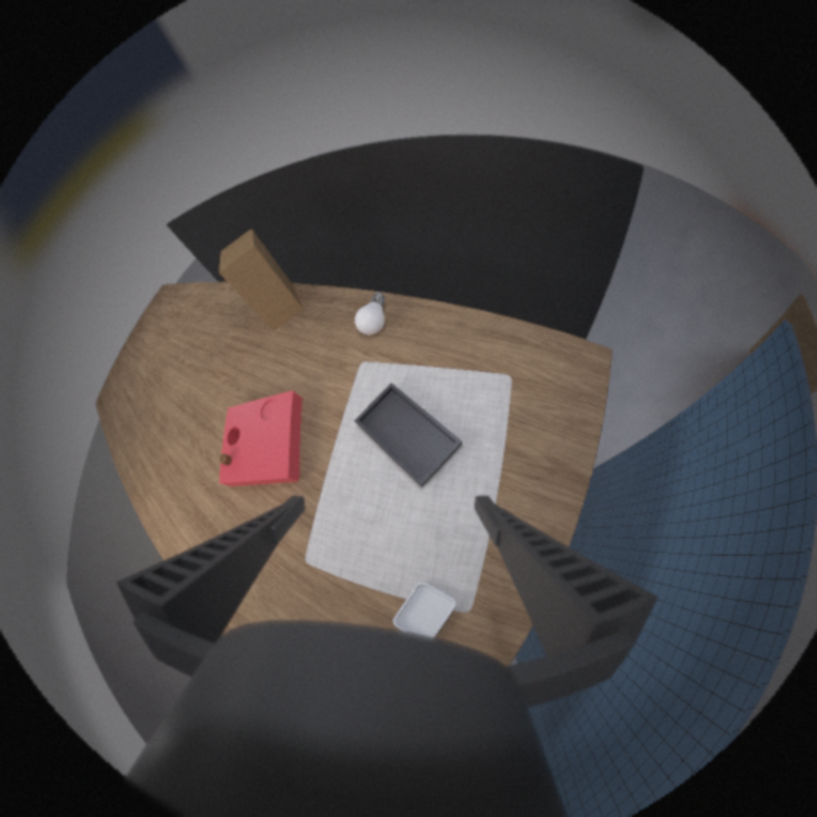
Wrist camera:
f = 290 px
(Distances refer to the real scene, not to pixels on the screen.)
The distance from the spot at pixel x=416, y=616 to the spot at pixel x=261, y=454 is 0.349 m.
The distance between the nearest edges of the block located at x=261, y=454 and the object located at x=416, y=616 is 0.244 m.
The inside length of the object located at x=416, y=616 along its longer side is 0.073 m.
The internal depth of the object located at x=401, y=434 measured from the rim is 0.010 m.
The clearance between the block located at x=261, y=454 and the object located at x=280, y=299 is 0.195 m.
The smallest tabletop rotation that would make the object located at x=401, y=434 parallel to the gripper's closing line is 46 degrees.
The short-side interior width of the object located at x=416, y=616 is 0.055 m.
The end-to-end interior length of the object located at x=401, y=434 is 0.134 m.
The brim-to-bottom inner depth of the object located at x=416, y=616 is 0.008 m.
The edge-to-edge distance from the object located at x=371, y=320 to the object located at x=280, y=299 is 0.176 m.
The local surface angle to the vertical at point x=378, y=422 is 90 degrees.
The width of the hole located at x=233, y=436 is 0.038 m.
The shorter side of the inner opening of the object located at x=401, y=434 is 0.072 m.
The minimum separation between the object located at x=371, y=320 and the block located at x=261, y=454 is 0.158 m.
